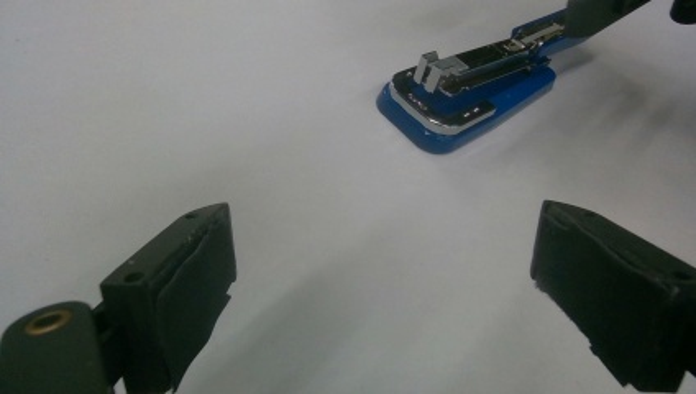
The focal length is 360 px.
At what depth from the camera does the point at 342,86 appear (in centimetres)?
22.4

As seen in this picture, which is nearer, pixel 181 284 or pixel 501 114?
pixel 181 284

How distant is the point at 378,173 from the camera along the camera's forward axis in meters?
0.19

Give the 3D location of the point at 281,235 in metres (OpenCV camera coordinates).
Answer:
(-0.029, 0.017, 0.156)

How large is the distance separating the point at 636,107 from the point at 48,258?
36.2cm

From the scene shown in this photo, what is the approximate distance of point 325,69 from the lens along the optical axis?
0.23 meters

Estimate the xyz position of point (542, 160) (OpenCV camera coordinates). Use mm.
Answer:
(115, -22, 210)

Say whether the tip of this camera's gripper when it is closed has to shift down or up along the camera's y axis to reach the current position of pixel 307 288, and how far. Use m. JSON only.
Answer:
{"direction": "down", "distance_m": 0.029}

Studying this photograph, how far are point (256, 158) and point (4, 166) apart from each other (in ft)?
0.36

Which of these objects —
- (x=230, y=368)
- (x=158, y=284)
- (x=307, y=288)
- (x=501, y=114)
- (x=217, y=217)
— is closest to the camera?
(x=158, y=284)

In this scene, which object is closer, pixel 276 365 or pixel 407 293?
pixel 276 365

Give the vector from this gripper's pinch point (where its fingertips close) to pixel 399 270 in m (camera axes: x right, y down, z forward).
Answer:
(0.013, 0.024, 0.041)

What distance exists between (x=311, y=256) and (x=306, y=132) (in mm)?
75

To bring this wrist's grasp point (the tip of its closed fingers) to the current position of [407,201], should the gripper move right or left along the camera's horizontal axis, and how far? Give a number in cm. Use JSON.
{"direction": "right", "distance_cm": 2.0}

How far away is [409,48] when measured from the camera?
10.32 inches

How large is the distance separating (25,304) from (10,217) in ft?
0.14

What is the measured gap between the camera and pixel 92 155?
0.546 ft

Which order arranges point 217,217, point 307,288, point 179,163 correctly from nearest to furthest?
1. point 217,217
2. point 307,288
3. point 179,163

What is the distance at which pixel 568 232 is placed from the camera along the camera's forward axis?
80 millimetres

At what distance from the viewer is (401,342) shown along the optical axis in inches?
5.38

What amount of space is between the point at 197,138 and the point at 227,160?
0.84 inches

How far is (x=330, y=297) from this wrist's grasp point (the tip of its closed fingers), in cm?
4.7

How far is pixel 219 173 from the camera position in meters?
0.17

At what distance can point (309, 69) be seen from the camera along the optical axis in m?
0.23

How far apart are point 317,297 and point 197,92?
137 millimetres

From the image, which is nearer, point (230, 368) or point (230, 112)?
point (230, 368)

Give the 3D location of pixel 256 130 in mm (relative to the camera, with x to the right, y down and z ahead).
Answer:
(-49, -36, 191)
